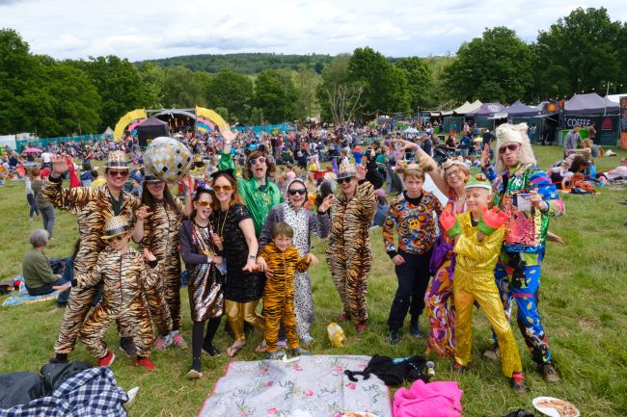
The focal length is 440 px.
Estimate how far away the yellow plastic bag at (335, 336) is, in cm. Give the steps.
Endpoints: (333, 322), (339, 347)
Physical span ≈ 29.2 cm
Span in pixels = √((339 - 333)² + (347 - 322)²) = 26 px
Depth = focal length · physical span / span in pixels = 440 · 29.2 / 26 = 494.2 cm
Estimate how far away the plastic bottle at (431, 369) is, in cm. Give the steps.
Endpoints: (430, 360), (432, 377)
Physical span ≈ 16.7 cm
Span in pixels = √((432 - 430)² + (377 - 360)²) = 17 px
Depth = focal length · physical span / span in pixels = 440 · 16.7 / 17 = 432.2 cm
